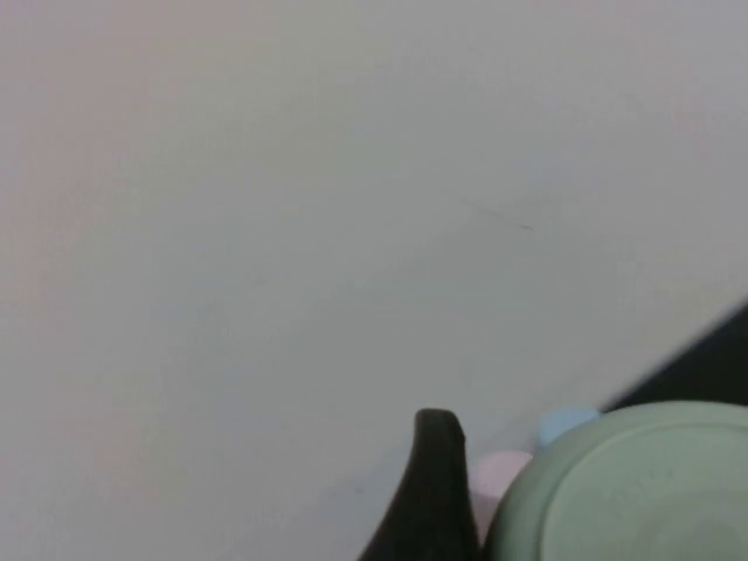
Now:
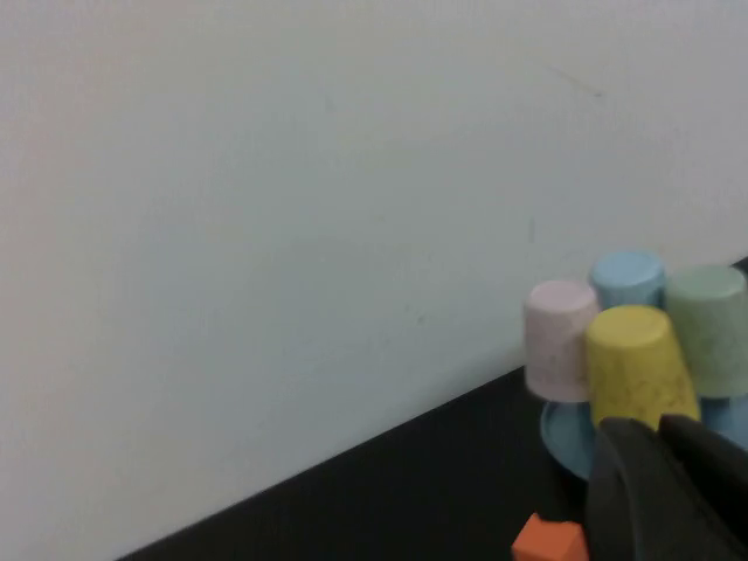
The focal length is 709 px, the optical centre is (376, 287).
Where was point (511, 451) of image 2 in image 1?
out of view
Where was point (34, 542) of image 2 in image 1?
out of view
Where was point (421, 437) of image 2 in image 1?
out of view
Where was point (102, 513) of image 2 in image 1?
out of view
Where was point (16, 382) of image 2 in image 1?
out of view
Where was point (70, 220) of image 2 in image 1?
out of view
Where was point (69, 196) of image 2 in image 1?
out of view
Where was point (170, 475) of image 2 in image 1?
out of view
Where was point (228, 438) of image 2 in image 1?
out of view
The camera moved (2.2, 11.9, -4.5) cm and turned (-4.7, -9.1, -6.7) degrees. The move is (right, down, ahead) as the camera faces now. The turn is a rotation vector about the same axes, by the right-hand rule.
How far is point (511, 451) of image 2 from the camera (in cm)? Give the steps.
In image 1: out of view, so can't triangulate
Depth by eye ≈ 70.4 cm
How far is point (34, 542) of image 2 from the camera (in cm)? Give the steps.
In image 1: out of view, so can't triangulate
Depth by eye ≈ 65.8 cm
